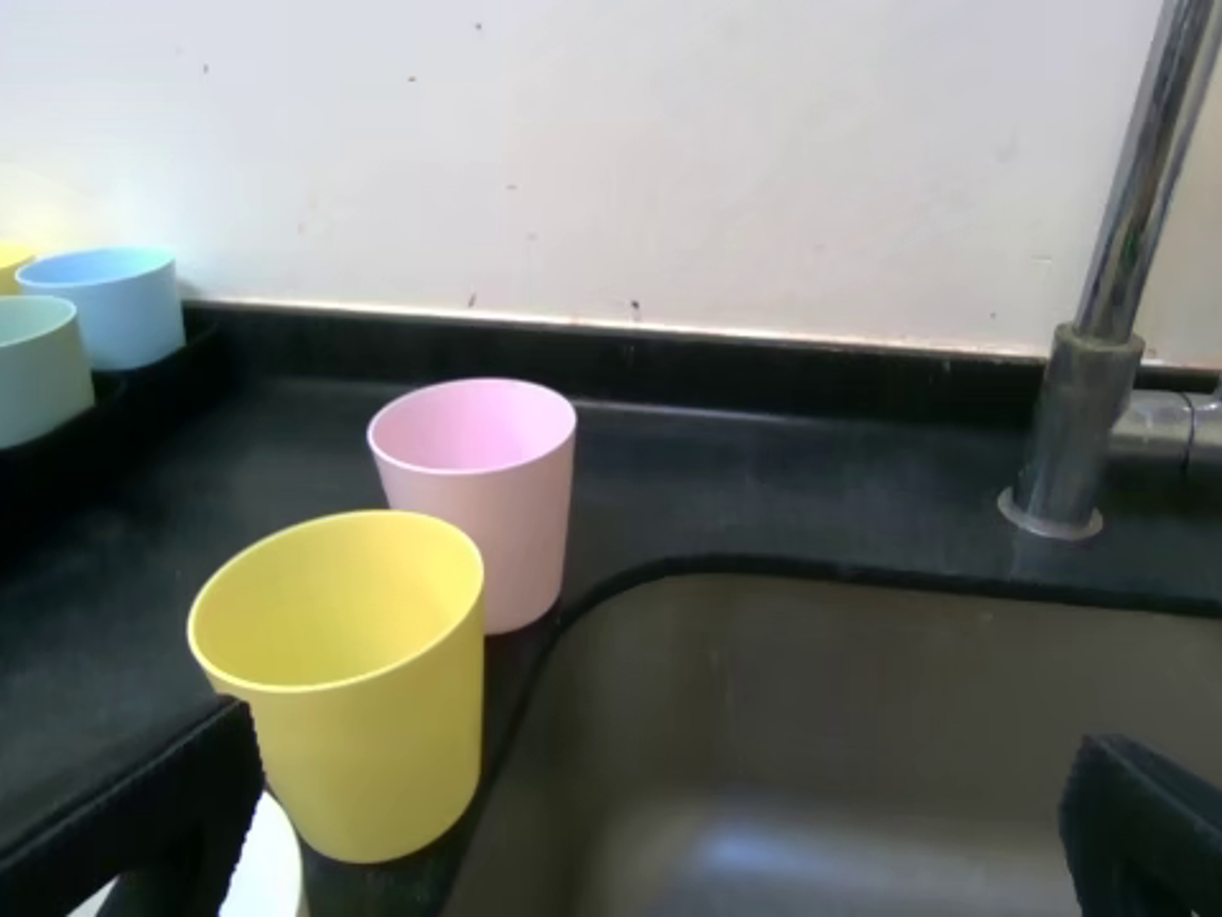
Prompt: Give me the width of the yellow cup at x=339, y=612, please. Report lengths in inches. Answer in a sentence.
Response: My estimate is 2.6 inches.

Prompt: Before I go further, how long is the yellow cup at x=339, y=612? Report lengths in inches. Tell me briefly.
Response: Maybe 3.9 inches.

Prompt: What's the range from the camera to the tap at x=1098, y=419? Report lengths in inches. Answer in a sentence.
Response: It's 14.5 inches away.

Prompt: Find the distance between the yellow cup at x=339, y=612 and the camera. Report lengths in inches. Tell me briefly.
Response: Estimated at 10.4 inches.

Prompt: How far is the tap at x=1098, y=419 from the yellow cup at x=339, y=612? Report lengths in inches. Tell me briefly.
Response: Close to 12.6 inches.

